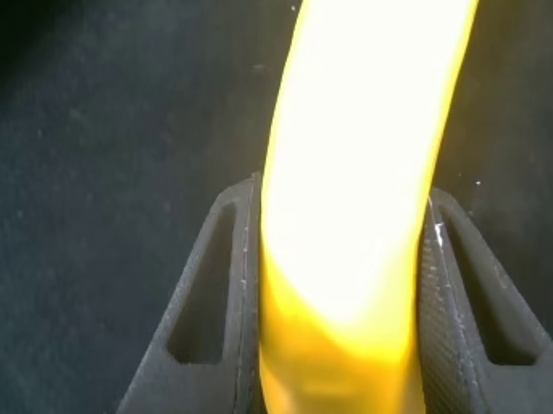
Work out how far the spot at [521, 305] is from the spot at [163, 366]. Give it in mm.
57 millimetres
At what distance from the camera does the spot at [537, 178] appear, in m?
0.119 metres
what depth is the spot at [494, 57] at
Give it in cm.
11.7 centimetres
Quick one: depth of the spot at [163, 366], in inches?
2.9 inches
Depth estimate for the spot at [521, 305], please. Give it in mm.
84 millimetres
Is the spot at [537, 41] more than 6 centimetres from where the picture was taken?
Yep
